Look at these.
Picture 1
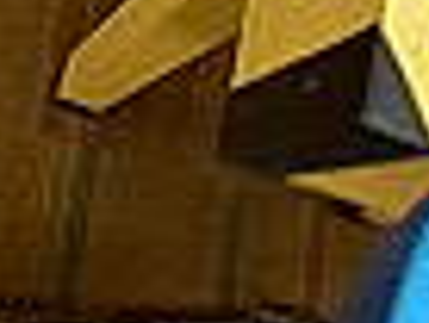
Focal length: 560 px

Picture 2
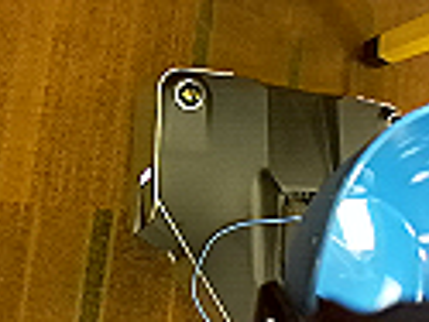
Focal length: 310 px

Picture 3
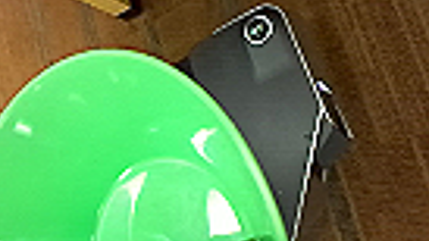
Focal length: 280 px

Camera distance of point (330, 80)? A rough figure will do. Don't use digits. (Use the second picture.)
One thousand fifty-nine millimetres

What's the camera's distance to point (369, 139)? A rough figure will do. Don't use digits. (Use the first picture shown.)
Two hundred five millimetres

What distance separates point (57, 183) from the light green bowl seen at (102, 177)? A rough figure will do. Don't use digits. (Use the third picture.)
Twenty-eight millimetres

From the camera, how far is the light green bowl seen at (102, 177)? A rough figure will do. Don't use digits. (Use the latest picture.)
One hundred ninety-five millimetres

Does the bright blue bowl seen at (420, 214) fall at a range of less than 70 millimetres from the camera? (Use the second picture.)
No

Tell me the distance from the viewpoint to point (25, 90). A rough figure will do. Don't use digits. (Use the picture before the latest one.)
Seven hundred twenty-four millimetres

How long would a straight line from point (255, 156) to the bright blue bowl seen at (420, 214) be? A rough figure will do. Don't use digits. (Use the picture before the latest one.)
Four hundred thirteen millimetres

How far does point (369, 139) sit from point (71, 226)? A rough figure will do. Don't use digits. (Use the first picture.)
Eight hundred thirty-eight millimetres

